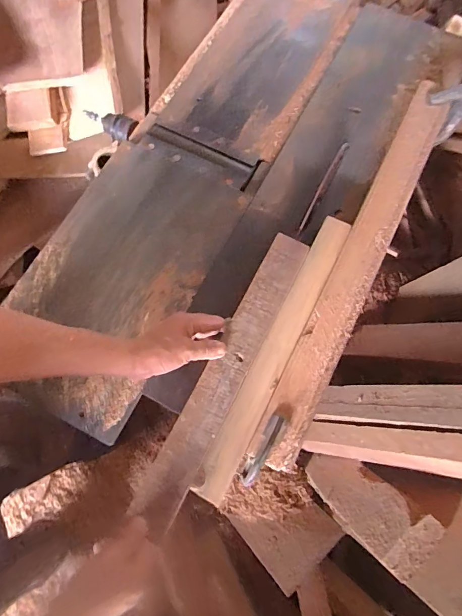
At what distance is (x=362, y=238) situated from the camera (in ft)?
1.986

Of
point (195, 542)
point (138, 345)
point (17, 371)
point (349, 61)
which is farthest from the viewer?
point (195, 542)

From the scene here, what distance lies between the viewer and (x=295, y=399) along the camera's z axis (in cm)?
52.5

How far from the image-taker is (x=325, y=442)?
0.813m

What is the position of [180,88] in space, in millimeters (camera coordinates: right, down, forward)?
(-97, -420, 735)

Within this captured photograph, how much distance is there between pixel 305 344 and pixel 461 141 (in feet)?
4.292

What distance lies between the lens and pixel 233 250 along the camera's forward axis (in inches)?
24.88

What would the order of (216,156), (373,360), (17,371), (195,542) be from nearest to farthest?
(17,371)
(216,156)
(373,360)
(195,542)

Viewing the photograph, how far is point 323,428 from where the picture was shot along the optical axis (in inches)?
32.54

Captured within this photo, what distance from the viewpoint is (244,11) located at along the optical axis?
0.798 meters

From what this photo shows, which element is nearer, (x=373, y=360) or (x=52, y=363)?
(x=52, y=363)

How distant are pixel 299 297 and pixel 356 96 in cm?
44.7

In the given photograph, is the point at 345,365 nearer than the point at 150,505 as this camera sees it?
No

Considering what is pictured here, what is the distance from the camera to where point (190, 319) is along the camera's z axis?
0.513 metres

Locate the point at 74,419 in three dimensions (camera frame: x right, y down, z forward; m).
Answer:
(-0.224, 0.160, 0.550)

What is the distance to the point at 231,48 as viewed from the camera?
76.2 centimetres

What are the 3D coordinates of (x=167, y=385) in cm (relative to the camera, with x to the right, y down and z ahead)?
(-9.4, 11.6, 56.9)

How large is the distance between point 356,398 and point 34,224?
0.976m

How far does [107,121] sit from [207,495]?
2.257 ft

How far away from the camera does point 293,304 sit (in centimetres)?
58.6

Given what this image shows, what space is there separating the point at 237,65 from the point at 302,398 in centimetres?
64.9

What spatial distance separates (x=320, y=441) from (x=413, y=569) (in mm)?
273
